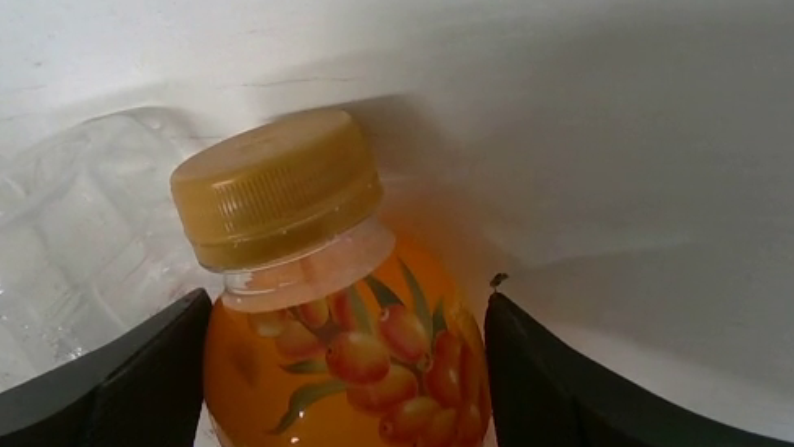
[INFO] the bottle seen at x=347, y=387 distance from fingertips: 41 mm
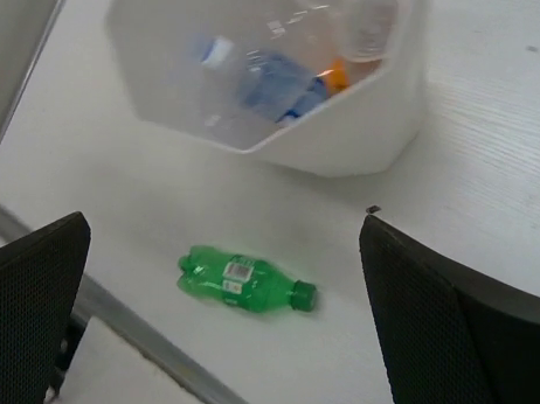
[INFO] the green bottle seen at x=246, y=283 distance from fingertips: 353 mm
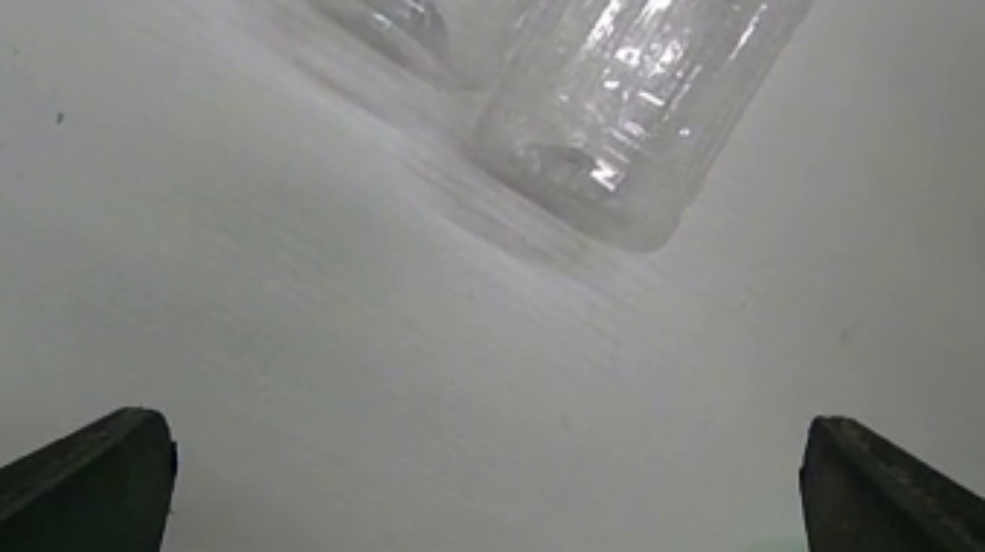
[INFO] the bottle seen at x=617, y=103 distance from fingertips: 169 mm
